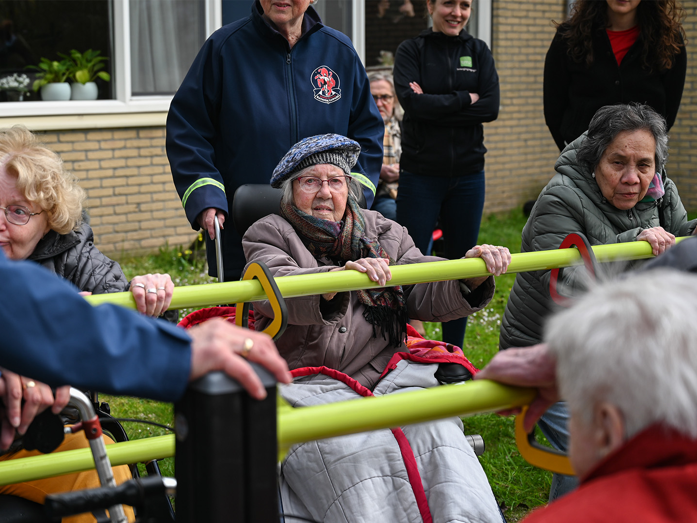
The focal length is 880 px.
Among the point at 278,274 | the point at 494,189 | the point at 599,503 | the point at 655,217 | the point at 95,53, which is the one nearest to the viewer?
the point at 599,503

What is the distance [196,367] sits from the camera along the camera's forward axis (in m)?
1.25

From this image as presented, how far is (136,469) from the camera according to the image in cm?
270

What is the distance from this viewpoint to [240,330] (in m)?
1.32

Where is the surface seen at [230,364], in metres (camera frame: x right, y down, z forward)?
(-0.17, 0.15, 1.25)

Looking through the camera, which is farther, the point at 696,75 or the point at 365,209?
the point at 696,75

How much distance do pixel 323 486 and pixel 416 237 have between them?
2.66 metres

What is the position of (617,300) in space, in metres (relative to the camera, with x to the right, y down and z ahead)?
(0.39, 0.06, 1.28)

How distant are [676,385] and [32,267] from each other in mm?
889

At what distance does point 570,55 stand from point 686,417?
4.02 meters

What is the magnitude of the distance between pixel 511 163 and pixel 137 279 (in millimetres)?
8464

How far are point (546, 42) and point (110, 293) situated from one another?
350 inches

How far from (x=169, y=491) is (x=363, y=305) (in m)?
1.55

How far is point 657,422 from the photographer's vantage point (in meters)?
1.20

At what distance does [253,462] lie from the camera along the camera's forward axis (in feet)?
4.17

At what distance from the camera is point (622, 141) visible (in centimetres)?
331

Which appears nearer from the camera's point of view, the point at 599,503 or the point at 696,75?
the point at 599,503

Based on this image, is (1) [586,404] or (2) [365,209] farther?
(2) [365,209]

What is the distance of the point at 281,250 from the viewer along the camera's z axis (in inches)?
121

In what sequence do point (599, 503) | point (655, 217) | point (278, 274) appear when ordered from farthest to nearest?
point (655, 217) → point (278, 274) → point (599, 503)

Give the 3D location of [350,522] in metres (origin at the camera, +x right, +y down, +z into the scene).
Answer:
(0.00, 0.73, 2.46)

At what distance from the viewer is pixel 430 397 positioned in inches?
57.5

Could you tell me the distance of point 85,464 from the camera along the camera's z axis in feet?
6.90
